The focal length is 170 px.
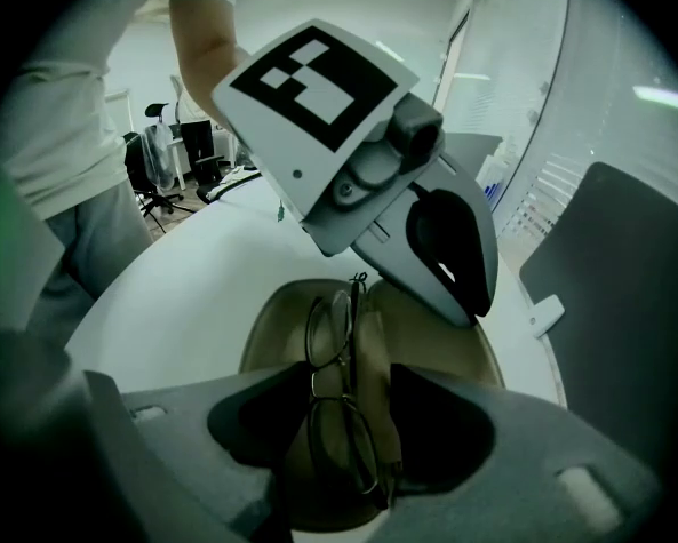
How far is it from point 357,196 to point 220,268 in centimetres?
19.3

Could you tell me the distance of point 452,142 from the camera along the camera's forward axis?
1.982 ft

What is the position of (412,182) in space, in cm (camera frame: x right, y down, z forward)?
(5.0, -6.3, 10.7)

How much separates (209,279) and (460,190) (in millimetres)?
266

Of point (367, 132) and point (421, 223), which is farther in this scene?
point (421, 223)

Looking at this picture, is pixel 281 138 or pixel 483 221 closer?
pixel 281 138

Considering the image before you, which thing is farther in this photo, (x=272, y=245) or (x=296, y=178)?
(x=272, y=245)

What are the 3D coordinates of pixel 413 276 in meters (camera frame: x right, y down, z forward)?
(0.051, 0.003, 0.113)

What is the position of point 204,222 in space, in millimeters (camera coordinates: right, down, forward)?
(-241, -88, 261)

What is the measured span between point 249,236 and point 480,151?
66.8cm

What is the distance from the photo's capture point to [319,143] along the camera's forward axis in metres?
0.070

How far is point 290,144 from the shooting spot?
6.8 cm

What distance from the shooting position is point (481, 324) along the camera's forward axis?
0.173m

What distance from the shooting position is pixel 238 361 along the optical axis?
128mm

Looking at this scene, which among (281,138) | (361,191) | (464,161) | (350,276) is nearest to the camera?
(281,138)

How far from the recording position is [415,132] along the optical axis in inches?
2.97

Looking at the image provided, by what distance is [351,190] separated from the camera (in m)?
0.101

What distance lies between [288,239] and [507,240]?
1.490 ft

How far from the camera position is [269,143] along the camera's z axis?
67 mm

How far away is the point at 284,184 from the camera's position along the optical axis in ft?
0.242

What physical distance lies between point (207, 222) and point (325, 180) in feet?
0.975

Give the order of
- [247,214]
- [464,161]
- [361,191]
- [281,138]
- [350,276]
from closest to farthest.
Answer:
[281,138], [361,191], [350,276], [247,214], [464,161]

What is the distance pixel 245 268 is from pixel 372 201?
0.564 ft
